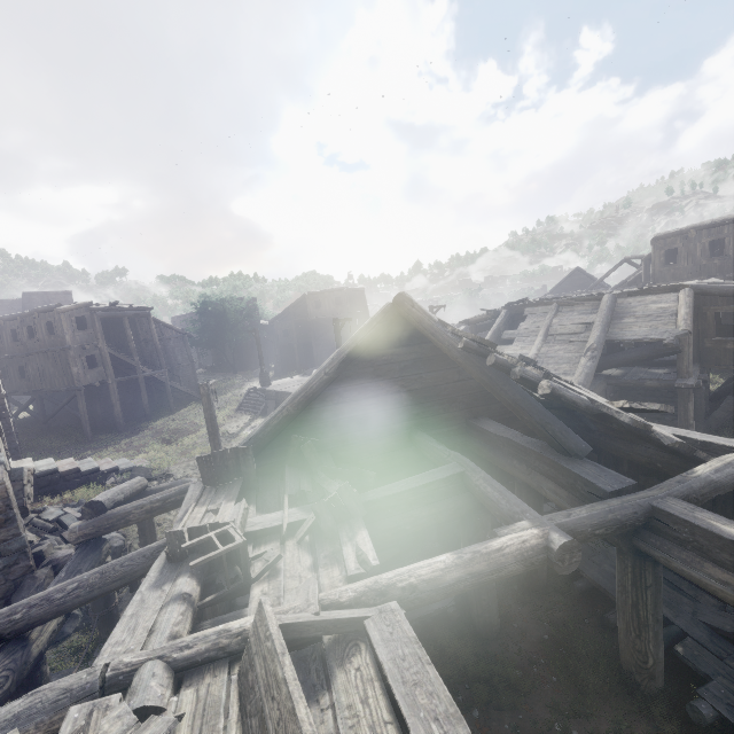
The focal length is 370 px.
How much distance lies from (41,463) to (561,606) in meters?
21.6

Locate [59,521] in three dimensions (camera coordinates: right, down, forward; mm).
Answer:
(-10351, 5185, 12336)

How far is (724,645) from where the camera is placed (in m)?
5.93

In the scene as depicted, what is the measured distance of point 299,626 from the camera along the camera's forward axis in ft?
10.8

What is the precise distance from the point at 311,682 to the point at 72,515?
13.9m

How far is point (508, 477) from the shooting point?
392 inches

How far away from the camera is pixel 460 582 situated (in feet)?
13.3

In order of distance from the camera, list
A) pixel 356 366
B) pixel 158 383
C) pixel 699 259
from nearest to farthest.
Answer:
pixel 356 366
pixel 699 259
pixel 158 383

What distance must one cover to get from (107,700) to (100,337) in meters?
30.4

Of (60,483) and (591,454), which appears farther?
(60,483)

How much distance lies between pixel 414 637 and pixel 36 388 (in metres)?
34.6

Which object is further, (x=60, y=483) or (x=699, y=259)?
(x=699, y=259)

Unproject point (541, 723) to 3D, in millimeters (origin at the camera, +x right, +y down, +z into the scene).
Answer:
(2578, 5250, 5410)

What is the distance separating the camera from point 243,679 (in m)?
3.09

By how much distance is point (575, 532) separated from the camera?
181 inches

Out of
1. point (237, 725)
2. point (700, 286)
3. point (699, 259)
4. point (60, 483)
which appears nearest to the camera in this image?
point (237, 725)

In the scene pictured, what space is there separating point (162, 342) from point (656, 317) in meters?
36.8

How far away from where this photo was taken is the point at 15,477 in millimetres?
12422

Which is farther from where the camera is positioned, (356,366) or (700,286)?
(700,286)

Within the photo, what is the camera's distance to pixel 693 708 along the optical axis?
5.13 meters

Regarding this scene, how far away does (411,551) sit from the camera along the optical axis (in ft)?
29.5

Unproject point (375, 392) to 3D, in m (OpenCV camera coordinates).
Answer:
(0.20, 0.60, 8.51)

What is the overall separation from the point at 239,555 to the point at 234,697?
5.69 ft
